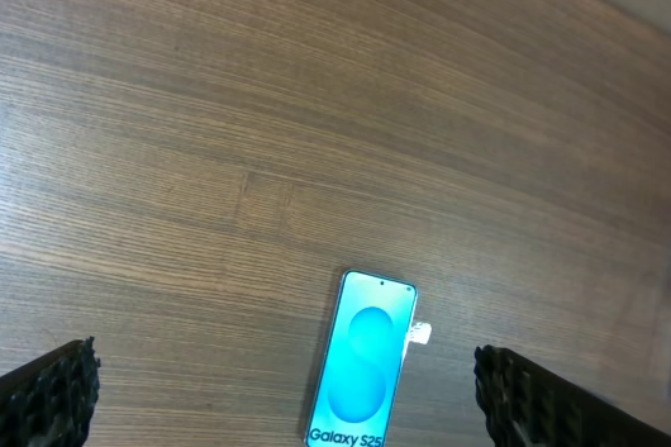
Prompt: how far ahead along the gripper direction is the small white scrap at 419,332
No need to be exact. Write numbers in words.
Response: two hundred eleven millimetres

